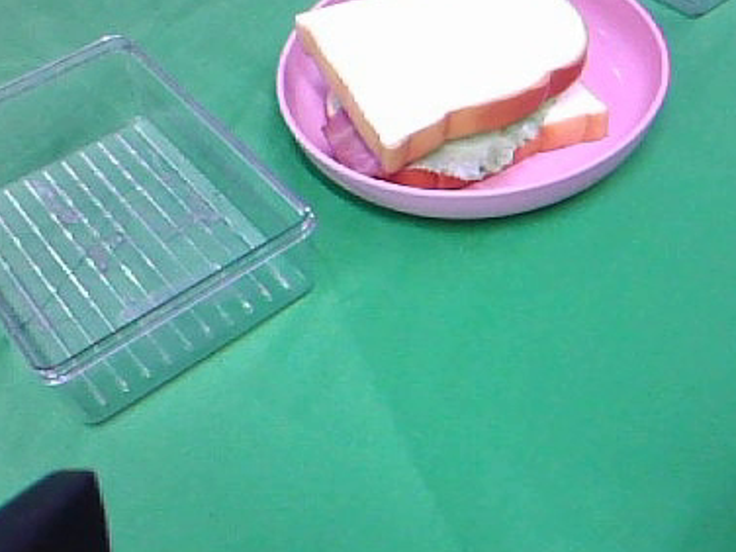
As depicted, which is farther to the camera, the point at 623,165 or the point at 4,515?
the point at 623,165

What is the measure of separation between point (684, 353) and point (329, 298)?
165mm

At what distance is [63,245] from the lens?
1.652 feet

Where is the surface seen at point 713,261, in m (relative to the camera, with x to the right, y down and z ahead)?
(0.165, -0.007, 0.453)

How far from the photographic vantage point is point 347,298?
1.515 ft

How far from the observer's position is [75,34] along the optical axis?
0.63m

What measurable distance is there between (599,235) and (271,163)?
0.18 m

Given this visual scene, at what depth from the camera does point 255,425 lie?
0.42 metres

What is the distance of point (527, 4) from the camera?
50.8 cm

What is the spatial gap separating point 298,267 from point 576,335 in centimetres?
13.1

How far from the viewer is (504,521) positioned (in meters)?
0.38

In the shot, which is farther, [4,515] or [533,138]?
[533,138]

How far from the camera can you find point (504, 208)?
0.47 metres

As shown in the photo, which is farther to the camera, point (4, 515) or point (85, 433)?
point (85, 433)

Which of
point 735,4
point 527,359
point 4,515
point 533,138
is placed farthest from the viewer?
point 735,4

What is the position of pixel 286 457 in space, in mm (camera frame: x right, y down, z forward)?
(-34, 76, 410)

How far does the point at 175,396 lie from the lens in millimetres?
437

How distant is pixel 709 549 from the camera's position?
0.36 metres

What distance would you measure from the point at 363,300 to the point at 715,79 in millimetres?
246

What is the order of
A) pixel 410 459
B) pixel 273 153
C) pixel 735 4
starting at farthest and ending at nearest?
pixel 735 4 > pixel 273 153 > pixel 410 459

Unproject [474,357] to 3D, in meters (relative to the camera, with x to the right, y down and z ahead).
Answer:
(0.048, 0.037, 0.432)

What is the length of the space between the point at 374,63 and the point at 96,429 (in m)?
0.22

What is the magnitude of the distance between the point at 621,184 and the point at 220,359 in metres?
0.22
